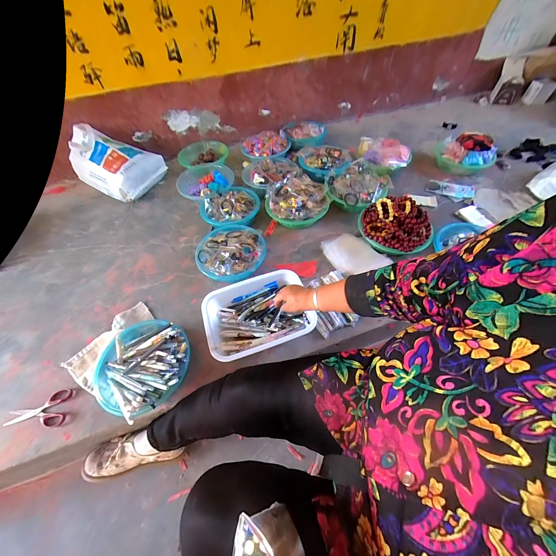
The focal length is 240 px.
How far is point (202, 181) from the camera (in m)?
1.030
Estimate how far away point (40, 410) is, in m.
0.608
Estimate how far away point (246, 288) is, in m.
0.647
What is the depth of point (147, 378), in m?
0.544
